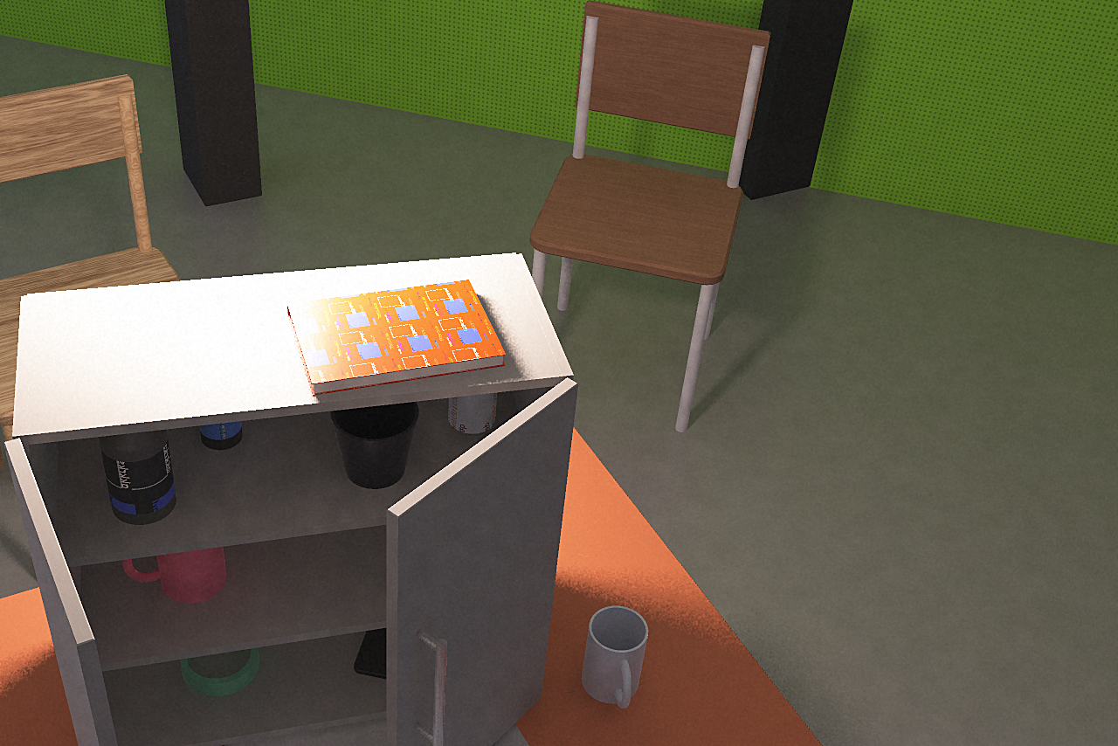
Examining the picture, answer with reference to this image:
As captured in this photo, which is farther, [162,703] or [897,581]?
[897,581]

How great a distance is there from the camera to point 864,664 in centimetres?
266.1

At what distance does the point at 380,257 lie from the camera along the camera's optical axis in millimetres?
3622

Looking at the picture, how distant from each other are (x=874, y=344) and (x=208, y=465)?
2424mm

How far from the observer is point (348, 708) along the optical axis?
1571 mm

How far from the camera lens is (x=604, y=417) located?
3.180 m

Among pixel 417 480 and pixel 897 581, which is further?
pixel 897 581

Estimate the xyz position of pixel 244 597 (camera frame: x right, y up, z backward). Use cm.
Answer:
(-35.1, -25.1, -147.7)

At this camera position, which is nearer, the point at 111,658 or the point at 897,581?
the point at 111,658

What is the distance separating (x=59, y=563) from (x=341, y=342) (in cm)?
34.8

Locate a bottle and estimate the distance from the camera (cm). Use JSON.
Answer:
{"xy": [139, 476], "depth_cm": 128.8}

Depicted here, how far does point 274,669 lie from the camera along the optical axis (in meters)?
1.605

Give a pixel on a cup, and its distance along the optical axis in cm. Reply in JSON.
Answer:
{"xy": [376, 454], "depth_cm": 135.0}

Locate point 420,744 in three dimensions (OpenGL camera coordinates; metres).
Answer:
(-0.146, -0.391, -1.393)

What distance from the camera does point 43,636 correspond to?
163.0cm

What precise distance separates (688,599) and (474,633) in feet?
1.537

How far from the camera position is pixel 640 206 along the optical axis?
306.5cm

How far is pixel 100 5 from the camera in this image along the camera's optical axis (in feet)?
14.059

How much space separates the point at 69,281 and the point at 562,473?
1.659 meters
